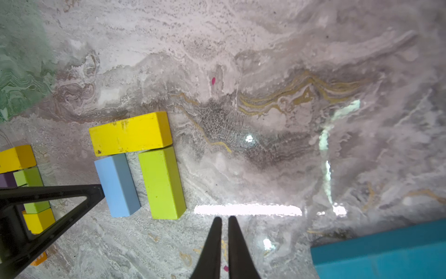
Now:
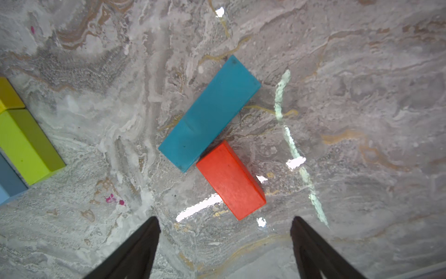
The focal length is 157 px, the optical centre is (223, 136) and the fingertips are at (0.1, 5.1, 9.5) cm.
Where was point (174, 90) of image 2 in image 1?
[354, 204]
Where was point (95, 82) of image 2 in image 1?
[256, 154]
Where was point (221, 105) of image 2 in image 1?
out of view
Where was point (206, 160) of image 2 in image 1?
out of view
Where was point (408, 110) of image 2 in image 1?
out of view
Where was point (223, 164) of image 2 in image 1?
out of view
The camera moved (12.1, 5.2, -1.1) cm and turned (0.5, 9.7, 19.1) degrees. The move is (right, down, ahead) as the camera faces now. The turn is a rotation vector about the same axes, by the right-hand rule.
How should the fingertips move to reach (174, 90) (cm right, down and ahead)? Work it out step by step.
Match in image 1: (354, 204)
Lens distortion: small
With the camera's turn undone = (354, 204) rotated by (-0.5, -9.7, -19.1) degrees = (327, 160)
Disparity in x = 327 - 174 = 153 px
Pixels from centre = 327 - 223 = 104 px
Depth = (focal length × move right - pixels from centre × move ahead) / disparity = (157 × 12.1 - 104 × (-1.1)) / 153 = (1899.7 - (-114.4)) / 153 = 2014.1 / 153 = 13.2 cm
Right of the camera ≈ -4.0 cm
Down from the camera ≈ -3.6 cm
From the fingertips = (right, down, depth) - fingertips = (-4.0, -3.6, 13.2) - (0.1, 5.1, 9.5) = (-4.1, -8.7, 3.7) cm
Between the fingers? no
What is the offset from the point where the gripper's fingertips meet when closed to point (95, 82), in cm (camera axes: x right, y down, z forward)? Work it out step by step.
Match in image 1: (256, 154)
Lens distortion: small
With the camera's turn undone = (256, 154) rotated by (-0.5, -9.7, -19.1) degrees = (234, 148)
Disparity in x = 234 - 95 = 139 px
Pixels from centre = 234 - 223 = 11 px
Depth = (focal length × move right - pixels from centre × move ahead) / disparity = (157 × 12.1 - 11 × (-1.1)) / 139 = (1899.7 - (-12.1)) / 139 = 1911.8 / 139 = 13.8 cm
Right of the camera ≈ -11.3 cm
Down from the camera ≈ -4.4 cm
From the fingertips = (right, down, depth) - fingertips = (-11.3, -4.4, 13.8) - (0.1, 5.1, 9.5) = (-11.4, -9.5, 4.3) cm
Between the fingers? no
